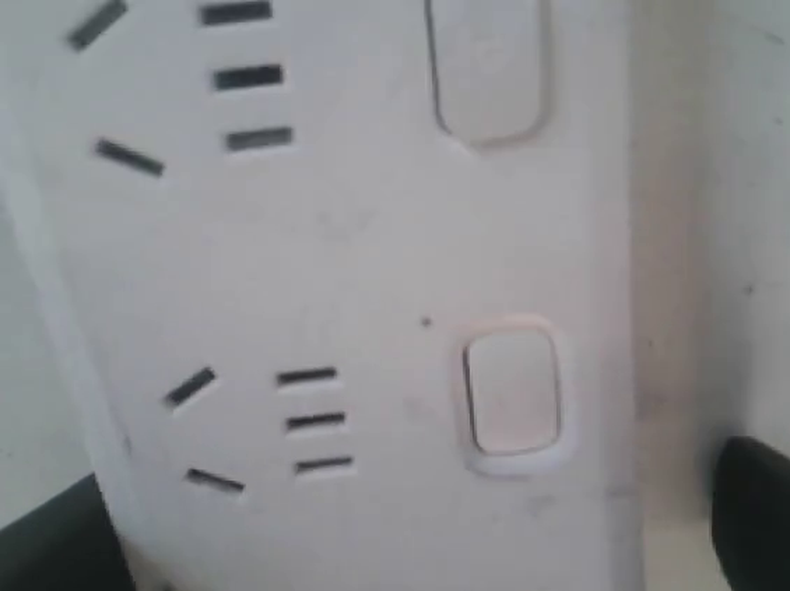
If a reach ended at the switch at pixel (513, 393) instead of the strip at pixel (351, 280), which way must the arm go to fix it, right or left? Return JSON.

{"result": "left"}

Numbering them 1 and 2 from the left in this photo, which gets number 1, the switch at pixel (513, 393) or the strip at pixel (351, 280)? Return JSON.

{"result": "the strip"}

